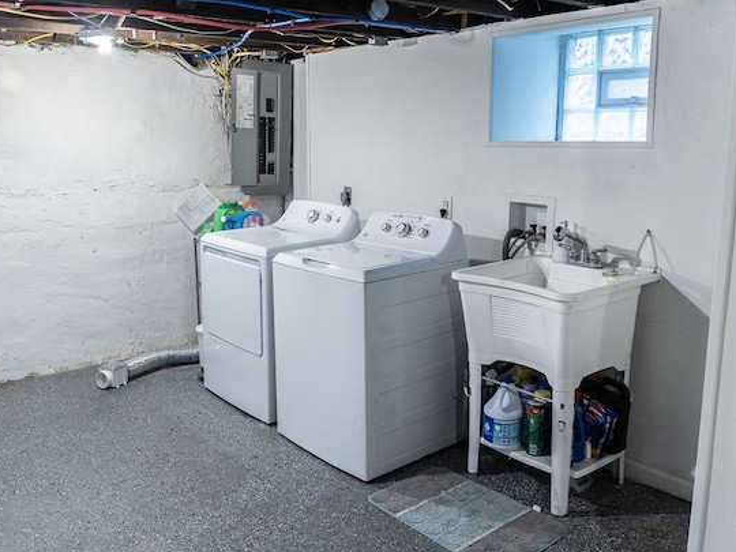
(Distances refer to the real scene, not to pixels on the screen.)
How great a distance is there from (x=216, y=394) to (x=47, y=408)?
2.80 ft

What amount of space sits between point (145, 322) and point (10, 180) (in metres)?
1.14

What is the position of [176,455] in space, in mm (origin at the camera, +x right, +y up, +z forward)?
(-856, -805, 3108)

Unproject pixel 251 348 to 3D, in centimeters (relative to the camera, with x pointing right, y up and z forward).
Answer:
(-57, -36, 342)

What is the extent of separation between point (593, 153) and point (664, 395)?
1021 mm

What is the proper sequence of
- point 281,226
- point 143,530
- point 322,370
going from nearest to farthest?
point 143,530
point 322,370
point 281,226

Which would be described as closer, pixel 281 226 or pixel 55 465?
pixel 55 465

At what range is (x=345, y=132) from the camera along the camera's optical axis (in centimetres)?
404

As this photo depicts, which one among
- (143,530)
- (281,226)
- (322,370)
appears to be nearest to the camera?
(143,530)

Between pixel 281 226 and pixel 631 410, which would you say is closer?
pixel 631 410

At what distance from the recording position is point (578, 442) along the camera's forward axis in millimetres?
2695

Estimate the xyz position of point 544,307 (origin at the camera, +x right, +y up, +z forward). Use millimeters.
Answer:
(629, -112, 2469)

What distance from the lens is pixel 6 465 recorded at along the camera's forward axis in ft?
9.85

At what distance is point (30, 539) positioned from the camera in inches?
97.3

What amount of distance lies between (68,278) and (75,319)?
0.82 feet

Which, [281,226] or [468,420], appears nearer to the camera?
[468,420]

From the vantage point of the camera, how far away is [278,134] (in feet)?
14.8

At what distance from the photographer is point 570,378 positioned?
8.19 ft

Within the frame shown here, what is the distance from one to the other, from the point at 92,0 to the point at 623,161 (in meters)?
2.23

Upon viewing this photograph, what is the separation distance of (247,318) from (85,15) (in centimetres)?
158

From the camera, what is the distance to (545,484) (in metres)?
2.87

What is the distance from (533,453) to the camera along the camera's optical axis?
107 inches

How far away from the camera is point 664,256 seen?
2693 millimetres
